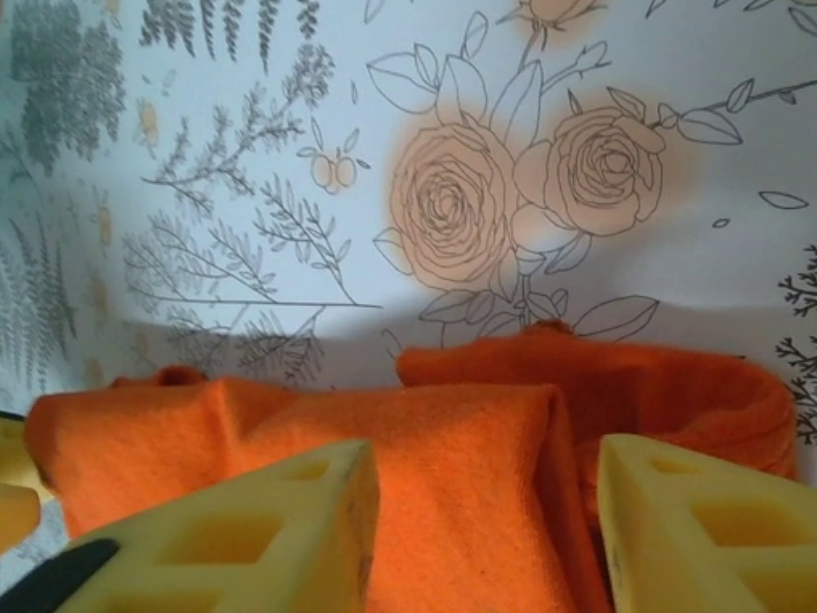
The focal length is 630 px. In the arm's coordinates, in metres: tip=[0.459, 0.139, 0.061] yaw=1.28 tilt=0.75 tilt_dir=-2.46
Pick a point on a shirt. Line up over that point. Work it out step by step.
Shirt: pixel (444, 469)
Going straight down, the gripper lands at: (571, 418)
Gap right in the image: about -0.023 m
Gap up in the image: about -0.012 m
Image right, in the arm's axes = (cos(yaw), sin(yaw)) = (cos(1.28), sin(1.28)) = (0.287, 0.958)
Image up, in the arm's axes = (-sin(yaw), cos(yaw)) = (-0.958, 0.287)
Move = gap right * image right + gap up * image up = -0.023 * (0.287, 0.958) + (-0.012) * (-0.958, 0.287) = (0.005, -0.025) m
Goal = tip + move = (0.459, 0.139) + (0.005, -0.025) = (0.464, 0.114) m
Distance to move = sqrt(0.005^2 + (-0.025)^2) = 0.025 m
Lined up before moving (within 0.02 m)? 0.025 >= 0.02, so no
